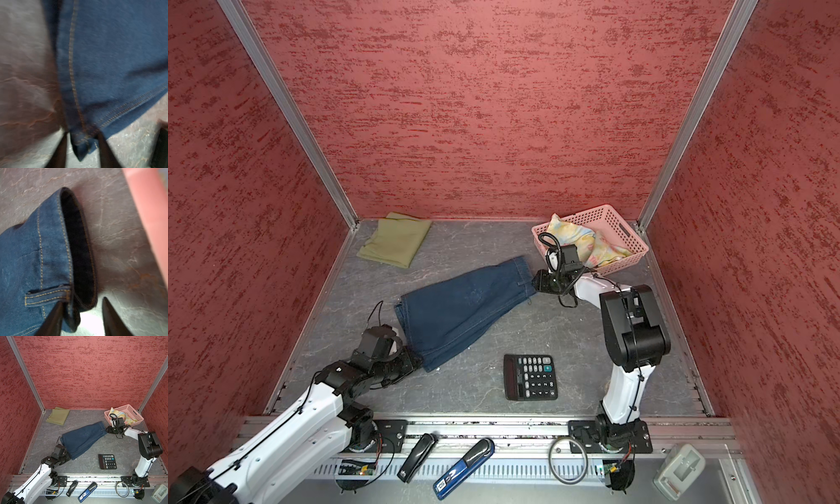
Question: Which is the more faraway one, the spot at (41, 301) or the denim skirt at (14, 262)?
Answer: the denim skirt at (14, 262)

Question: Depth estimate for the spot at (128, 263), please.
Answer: approximately 11.6 cm

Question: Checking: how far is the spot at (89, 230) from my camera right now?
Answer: approximately 14.1 cm

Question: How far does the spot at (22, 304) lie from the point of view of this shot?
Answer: approximately 11.4 cm

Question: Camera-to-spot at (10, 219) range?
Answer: approximately 23.7 cm

